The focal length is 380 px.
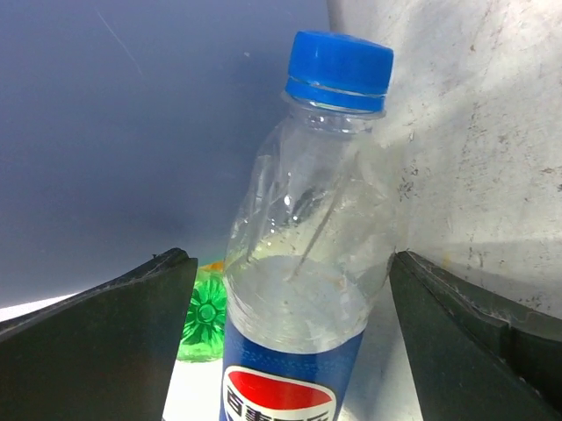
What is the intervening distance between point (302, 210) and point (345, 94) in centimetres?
3.5

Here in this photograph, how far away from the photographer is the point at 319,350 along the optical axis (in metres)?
0.123

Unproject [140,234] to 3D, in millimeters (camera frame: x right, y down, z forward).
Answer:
(-53, 9, 148)

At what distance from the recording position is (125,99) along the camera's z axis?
115mm

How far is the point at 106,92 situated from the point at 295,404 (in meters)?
0.115

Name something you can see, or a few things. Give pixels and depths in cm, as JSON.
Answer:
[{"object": "bin wall", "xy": [107, 132], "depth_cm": 11.5}]

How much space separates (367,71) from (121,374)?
9.7cm

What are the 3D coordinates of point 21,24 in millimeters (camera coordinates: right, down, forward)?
(-64, -46, 97)

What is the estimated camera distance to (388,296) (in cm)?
16.1

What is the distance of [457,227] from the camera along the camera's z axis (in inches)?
5.13

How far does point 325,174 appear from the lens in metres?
0.114

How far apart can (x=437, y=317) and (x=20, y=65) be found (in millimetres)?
127

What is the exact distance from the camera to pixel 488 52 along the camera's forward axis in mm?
116

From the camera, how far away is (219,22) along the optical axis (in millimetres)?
124

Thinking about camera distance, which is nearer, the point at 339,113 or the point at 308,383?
the point at 339,113

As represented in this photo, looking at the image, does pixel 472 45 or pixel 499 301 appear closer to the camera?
pixel 499 301

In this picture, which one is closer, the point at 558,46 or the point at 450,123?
the point at 558,46

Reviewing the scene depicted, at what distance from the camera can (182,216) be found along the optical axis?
5.92 inches
